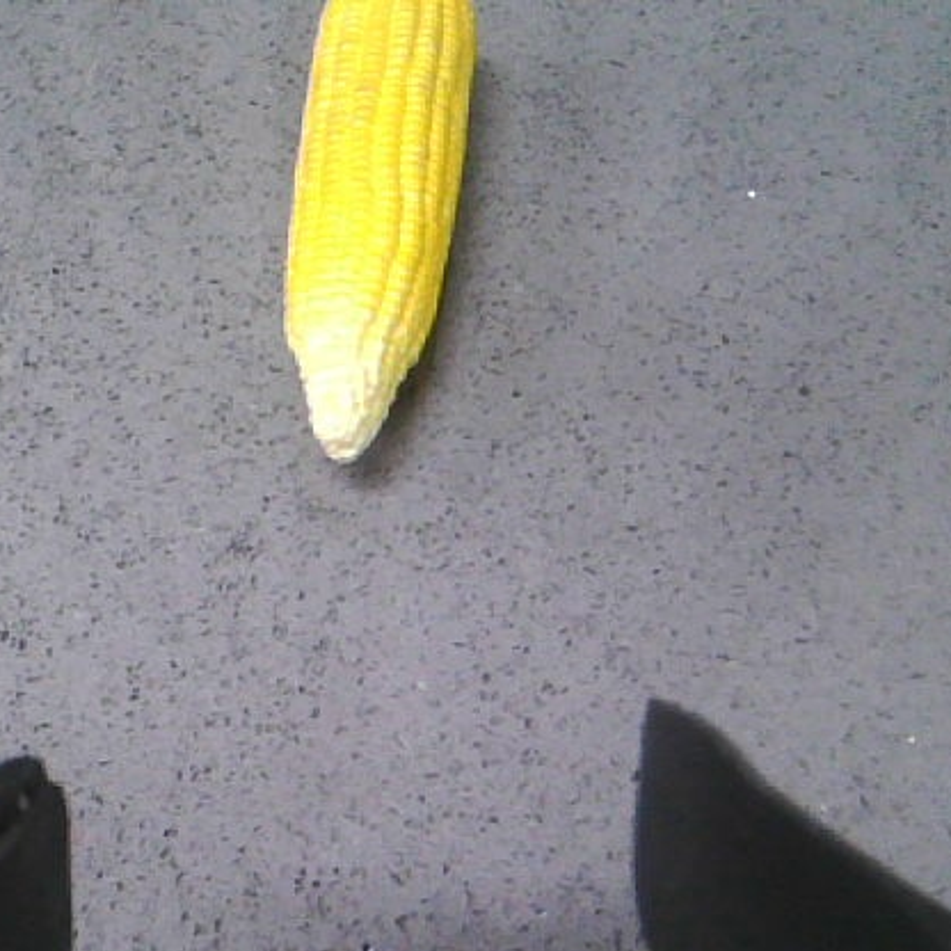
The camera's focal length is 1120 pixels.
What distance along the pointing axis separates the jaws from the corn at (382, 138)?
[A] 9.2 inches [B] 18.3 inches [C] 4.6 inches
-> [A] 9.2 inches
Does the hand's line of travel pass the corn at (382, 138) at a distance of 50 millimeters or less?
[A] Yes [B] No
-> [B] No
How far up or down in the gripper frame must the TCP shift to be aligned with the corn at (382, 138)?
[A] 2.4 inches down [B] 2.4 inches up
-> [B] 2.4 inches up
